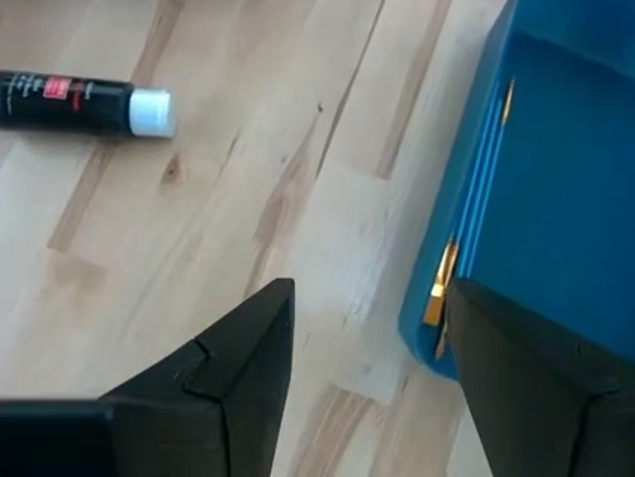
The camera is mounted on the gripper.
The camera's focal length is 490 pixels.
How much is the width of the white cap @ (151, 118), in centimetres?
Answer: 2.2 centimetres.
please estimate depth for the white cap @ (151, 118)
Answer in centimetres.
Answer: 27.4 centimetres.
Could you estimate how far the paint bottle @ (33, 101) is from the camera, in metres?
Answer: 0.263 metres.
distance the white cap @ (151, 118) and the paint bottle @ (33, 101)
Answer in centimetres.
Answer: 6.2 centimetres.
